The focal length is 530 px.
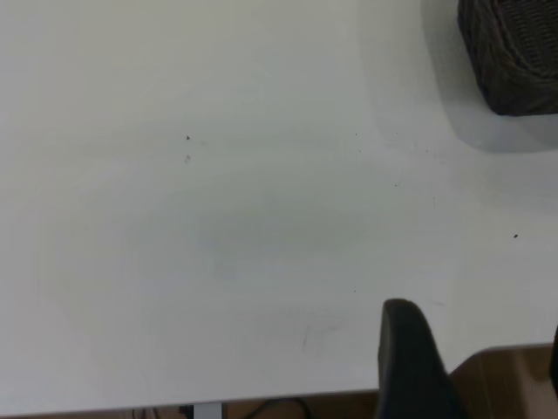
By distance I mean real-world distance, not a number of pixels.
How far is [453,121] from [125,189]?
30.3cm

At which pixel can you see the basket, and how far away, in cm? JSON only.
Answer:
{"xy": [514, 52], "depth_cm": 40.6}

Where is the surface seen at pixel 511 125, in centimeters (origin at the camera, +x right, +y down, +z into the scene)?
(20.7, -8.3, 49.2)

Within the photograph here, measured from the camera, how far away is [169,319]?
421 mm

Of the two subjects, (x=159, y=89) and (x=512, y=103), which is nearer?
(x=512, y=103)

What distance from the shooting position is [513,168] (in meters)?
0.474

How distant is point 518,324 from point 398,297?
0.092m

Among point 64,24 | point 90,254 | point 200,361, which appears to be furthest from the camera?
point 64,24

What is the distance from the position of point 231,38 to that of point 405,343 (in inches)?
19.03

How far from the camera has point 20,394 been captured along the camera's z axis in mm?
400

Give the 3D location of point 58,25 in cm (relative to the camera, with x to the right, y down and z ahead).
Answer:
(-22.8, -19.2, 54.5)

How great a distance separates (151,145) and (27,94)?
134mm

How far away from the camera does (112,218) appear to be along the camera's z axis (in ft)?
1.501

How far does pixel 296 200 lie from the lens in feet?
1.519

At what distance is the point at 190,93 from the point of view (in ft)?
1.675

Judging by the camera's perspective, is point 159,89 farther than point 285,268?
Yes

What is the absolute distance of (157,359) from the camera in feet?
1.341

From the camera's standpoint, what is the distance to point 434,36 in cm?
53.7
